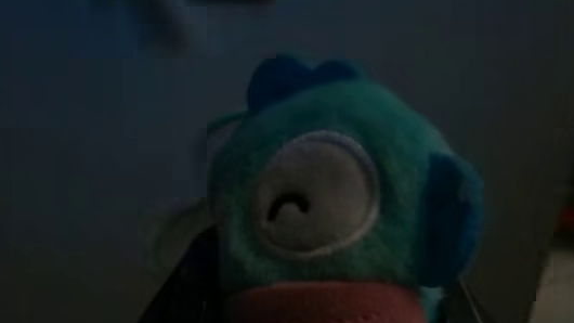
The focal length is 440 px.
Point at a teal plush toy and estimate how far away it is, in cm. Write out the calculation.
Pixel: (344, 204)
Endpoints: (220, 248), (473, 248)
Size in the image = 473 - 220 = 253 px
Physical size: about 4.4 cm
Depth = focal length * physical size / size in the image = 440 * 4.4 / 253 = 7.7 cm
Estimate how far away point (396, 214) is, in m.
0.073
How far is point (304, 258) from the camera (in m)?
0.074
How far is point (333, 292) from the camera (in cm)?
6.9
